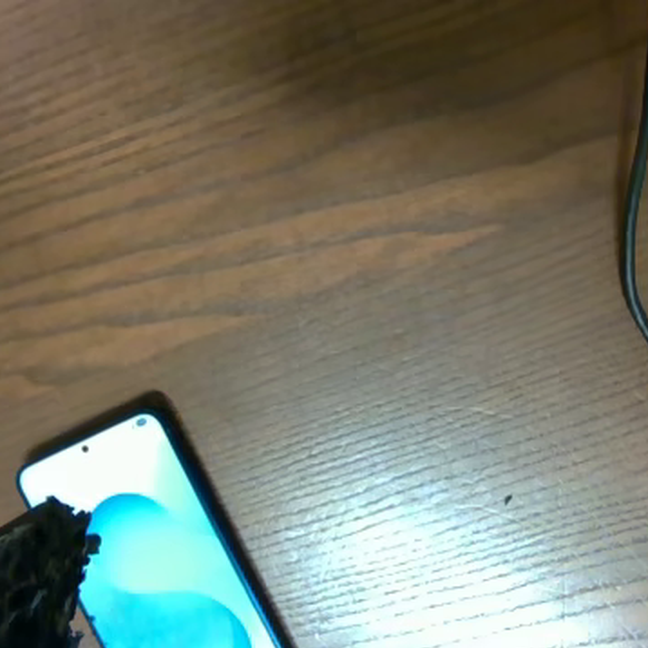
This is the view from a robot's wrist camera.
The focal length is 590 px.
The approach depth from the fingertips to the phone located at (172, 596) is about 0.105 meters.
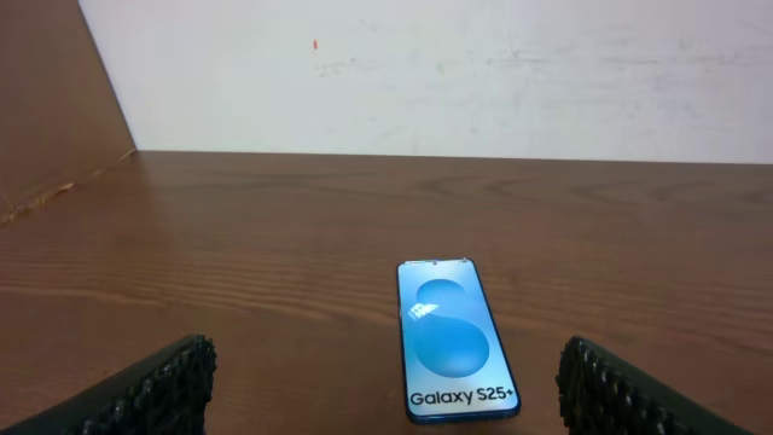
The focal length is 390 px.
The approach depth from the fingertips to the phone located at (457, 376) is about 0.124 meters.
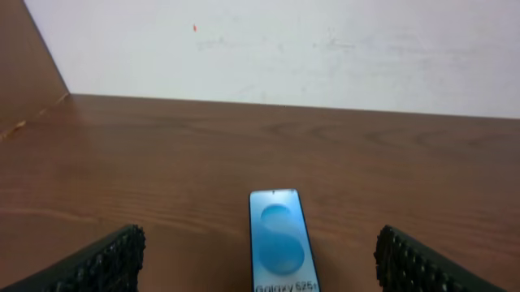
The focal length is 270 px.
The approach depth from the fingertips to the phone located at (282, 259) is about 0.151 meters.
